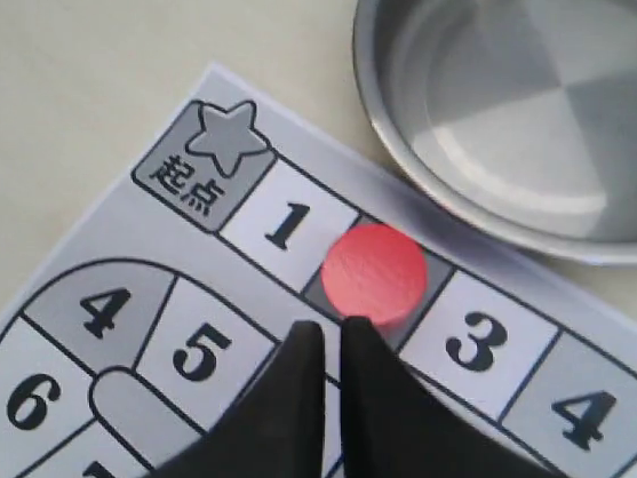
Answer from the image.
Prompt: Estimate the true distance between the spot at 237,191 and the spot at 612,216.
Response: 0.155 m.

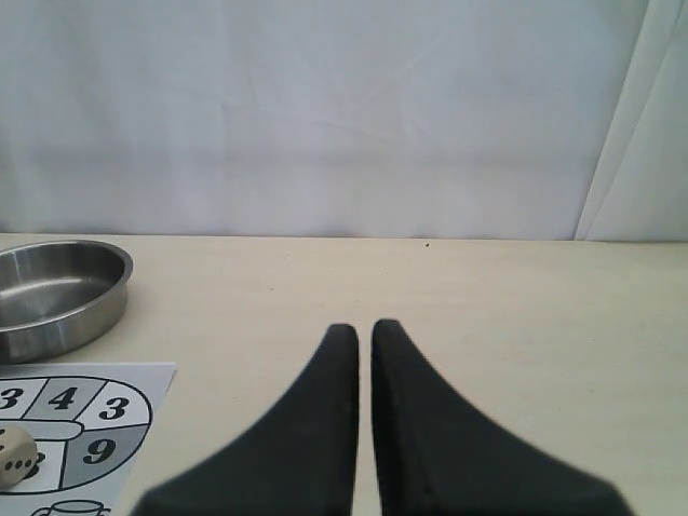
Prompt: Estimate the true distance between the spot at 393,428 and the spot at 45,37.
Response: 0.693 m.

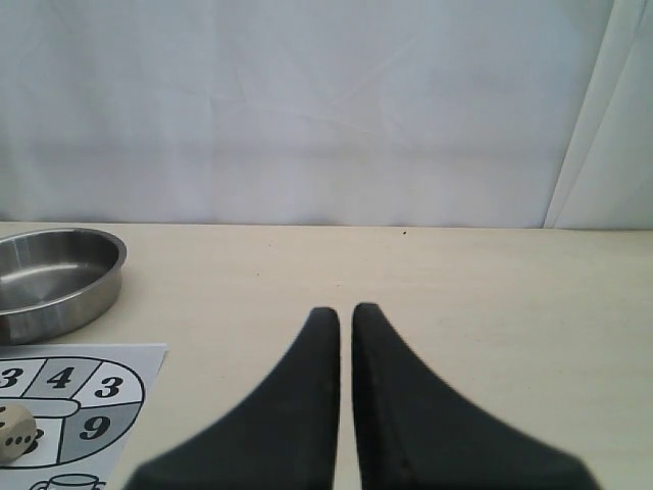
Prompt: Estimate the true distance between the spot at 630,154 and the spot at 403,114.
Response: 0.300 m.

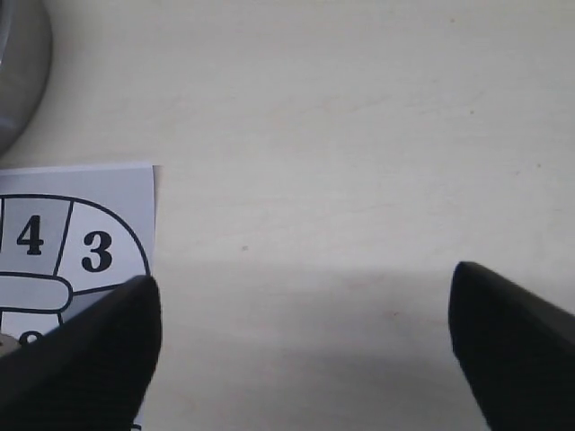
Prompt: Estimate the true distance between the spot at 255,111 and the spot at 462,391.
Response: 0.168 m.

